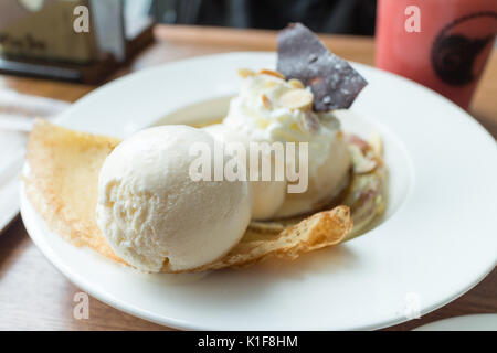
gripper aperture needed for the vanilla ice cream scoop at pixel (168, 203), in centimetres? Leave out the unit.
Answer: 5.9
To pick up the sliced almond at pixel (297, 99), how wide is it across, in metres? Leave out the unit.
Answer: 0.010
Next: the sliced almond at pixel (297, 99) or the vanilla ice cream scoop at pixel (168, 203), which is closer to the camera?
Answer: vanilla ice cream scoop
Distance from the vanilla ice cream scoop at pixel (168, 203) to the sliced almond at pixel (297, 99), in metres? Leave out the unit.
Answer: 0.101
